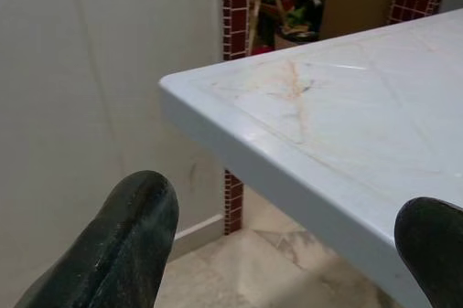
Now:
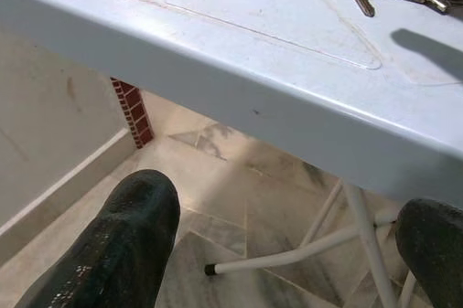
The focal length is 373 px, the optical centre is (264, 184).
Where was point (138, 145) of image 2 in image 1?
[226, 232]
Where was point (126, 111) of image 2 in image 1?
[227, 201]
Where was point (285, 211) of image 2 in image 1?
out of view
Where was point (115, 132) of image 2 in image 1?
[212, 215]
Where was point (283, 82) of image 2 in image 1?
hidden
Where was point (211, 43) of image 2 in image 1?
[372, 213]
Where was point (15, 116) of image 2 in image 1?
hidden
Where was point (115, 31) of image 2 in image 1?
[298, 182]
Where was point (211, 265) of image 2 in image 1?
out of view
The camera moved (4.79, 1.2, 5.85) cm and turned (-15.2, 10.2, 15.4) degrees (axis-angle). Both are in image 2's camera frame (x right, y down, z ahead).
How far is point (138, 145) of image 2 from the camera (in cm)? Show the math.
Same point in image 1: (226, 232)
Lens distortion: small
Without the rotation = (226, 232) rotated by (15.2, -10.2, -15.4) degrees = (159, 151)
Parallax in x = 159 − 138 = 21 px
Pixels from centre = 159 − 264 = -105 px
Depth = (focal length × move right − pixels from centre × move ahead) ÷ parallax = (373 × 4.79 − (-105) × 5.85) ÷ 21 = (1786.67 − (-614.25)) ÷ 21 = 2400.92 ÷ 21 = 114.3 cm
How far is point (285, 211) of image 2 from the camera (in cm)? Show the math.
Same point in image 1: out of view, so can't triangulate
Depth ≈ 99.7 cm
